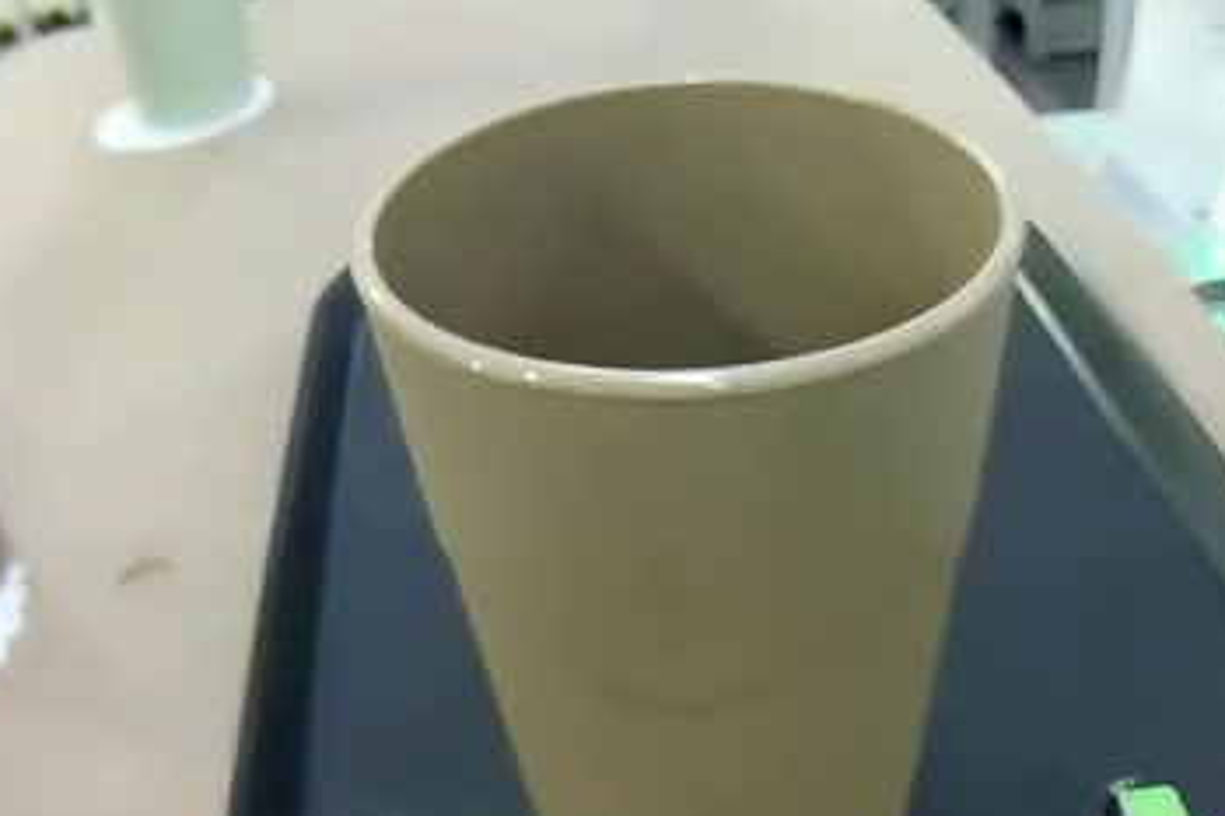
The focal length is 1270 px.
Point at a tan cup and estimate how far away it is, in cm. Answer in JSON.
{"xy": [691, 320], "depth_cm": 20.5}
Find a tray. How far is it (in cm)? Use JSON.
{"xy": [1142, 635], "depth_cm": 29.8}
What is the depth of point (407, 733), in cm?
28.4
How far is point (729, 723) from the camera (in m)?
0.164
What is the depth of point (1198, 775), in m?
0.261
